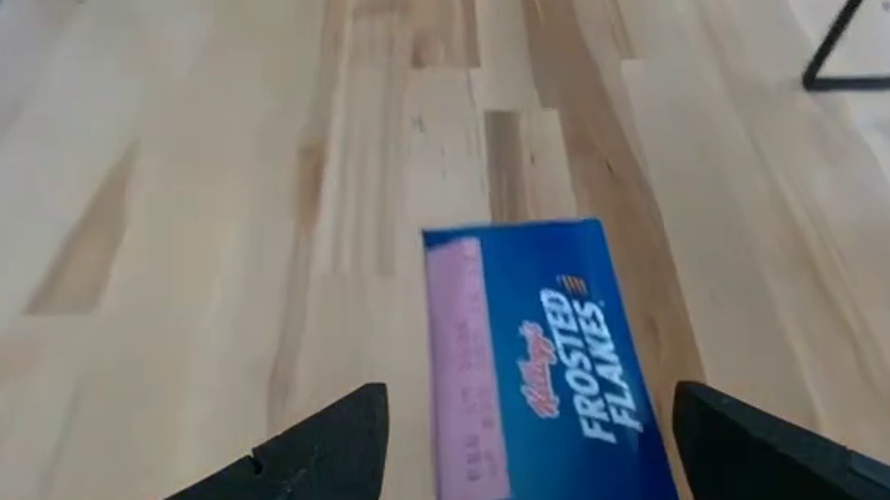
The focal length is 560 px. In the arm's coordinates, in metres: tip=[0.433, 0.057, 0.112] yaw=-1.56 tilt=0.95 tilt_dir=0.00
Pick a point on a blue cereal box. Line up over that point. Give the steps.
Blue cereal box: at (555, 488)
Spot straight below the gripper: (538, 402)
Offset right in the picture ≈ 0.002 m
Offset up in the picture ≈ -0.018 m
Picture right, in the arm's axes = (cos(yaw), sin(yaw)) = (cos(-1.56), sin(-1.56)) = (0.011, -1.000)
Picture up, in the arm's axes = (-sin(yaw), cos(yaw)) = (1.000, 0.011)
Move = offset right × picture right + offset up × picture up = 0.002 × (0.011, -1.000) + (-0.018) × (1.000, 0.011) = (-0.018, -0.002) m
Target = tip + move = (0.433, 0.057) + (-0.018, -0.002) = (0.415, 0.055) m
Length of the move = √((-0.018)² + (-0.002)²) = 0.018 m
Lined up to begin with (within 0.02 m)? 0.018 < 0.02, so yes
